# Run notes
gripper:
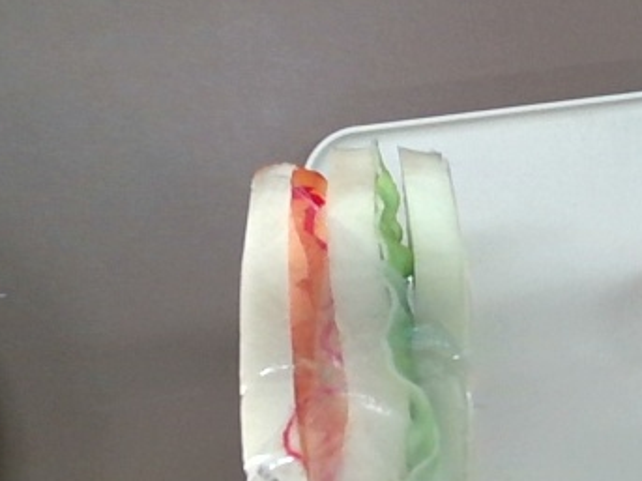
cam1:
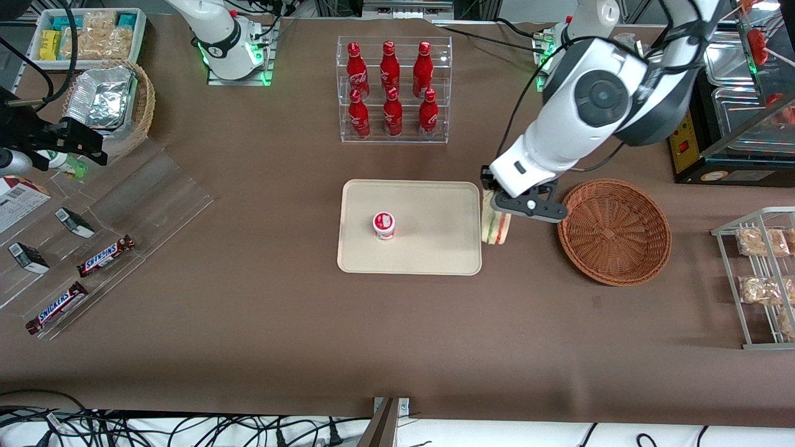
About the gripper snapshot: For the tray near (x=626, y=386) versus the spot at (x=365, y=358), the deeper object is the tray near (x=626, y=386).
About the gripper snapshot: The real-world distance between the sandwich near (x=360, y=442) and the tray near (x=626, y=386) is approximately 14 inches.
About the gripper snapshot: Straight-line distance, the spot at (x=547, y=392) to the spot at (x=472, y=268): 4 inches.
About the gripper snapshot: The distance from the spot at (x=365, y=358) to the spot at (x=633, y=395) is 14 inches.
